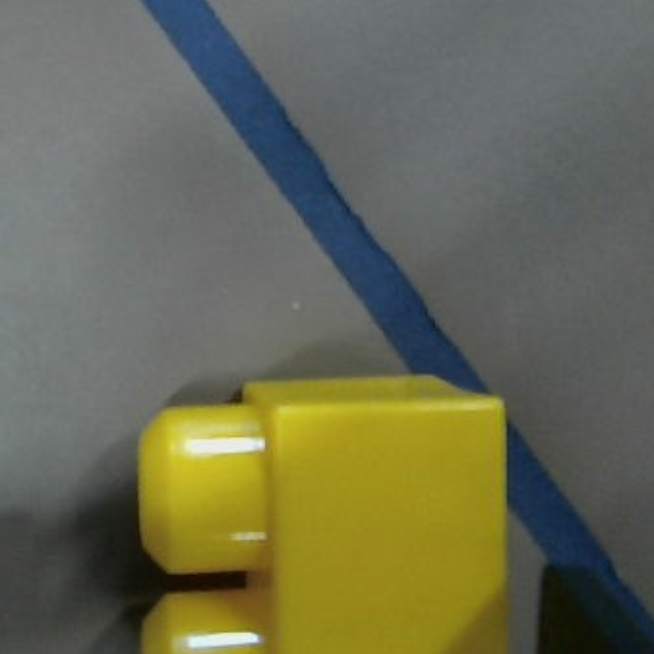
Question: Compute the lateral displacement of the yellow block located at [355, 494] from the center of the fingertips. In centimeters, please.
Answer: Right 1.1 centimeters.

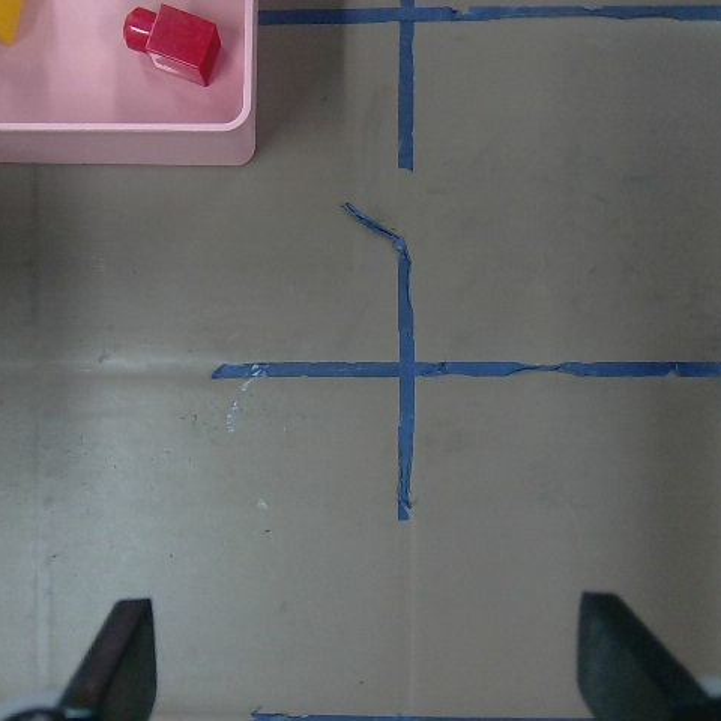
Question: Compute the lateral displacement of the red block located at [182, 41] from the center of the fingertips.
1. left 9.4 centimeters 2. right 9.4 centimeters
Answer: 1

